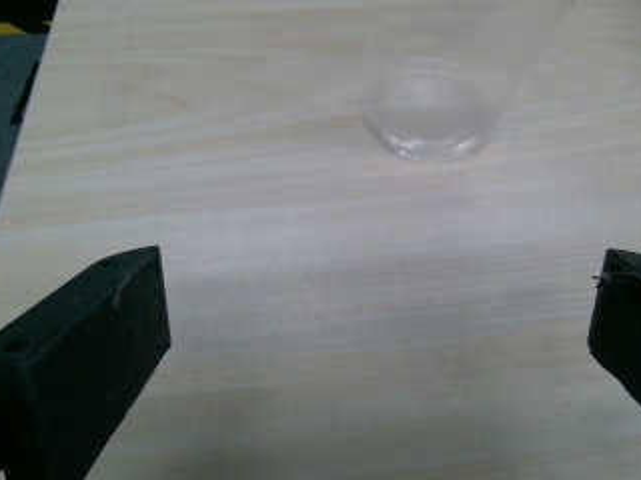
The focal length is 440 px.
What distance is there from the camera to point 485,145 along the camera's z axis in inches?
6.10

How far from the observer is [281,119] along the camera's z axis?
162mm

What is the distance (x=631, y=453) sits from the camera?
0.106 metres

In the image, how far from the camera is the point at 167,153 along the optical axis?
15.5 cm

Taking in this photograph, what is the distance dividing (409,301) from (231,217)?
0.205 ft

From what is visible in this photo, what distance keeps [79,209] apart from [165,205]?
0.091 ft

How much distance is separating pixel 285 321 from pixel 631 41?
0.626 ft

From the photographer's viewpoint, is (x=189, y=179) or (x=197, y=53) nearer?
(x=189, y=179)

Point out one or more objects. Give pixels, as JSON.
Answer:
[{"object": "glass", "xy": [435, 111]}]

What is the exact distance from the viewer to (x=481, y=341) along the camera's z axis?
12.0 cm

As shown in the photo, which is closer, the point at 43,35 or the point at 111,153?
the point at 111,153

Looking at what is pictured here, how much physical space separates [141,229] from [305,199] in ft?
0.175

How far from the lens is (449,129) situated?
5.51 inches

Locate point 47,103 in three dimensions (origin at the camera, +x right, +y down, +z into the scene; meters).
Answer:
(-0.104, -0.052, 0.169)

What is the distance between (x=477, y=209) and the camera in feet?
0.465

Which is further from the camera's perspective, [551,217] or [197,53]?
[197,53]

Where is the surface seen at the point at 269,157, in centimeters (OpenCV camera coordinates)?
(-1.8, -2.9, 15.4)

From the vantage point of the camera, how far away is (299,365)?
4.67 inches
